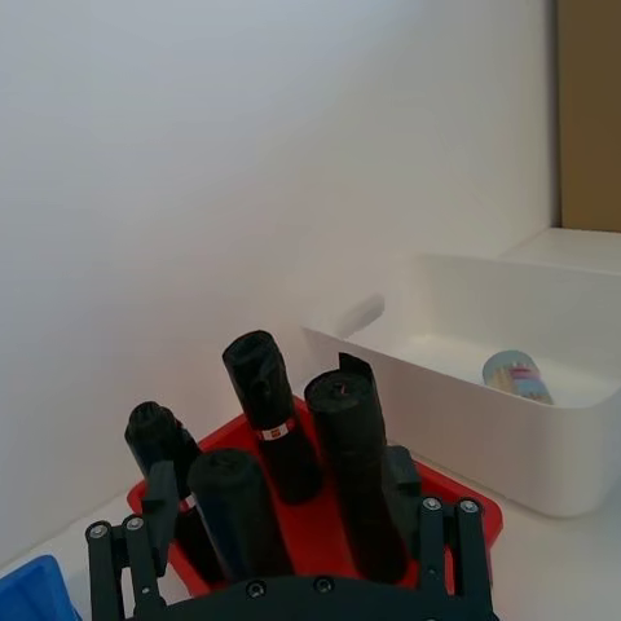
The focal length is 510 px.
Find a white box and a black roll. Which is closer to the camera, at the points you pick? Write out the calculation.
White box: at (427, 333), depth ≈ 63.9 cm
Black roll: at (251, 359), depth ≈ 38.7 cm
Comparison: 38.7 < 63.9
Closer: black roll
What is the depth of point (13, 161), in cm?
42.5
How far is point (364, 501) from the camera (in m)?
0.326
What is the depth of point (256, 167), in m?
0.546
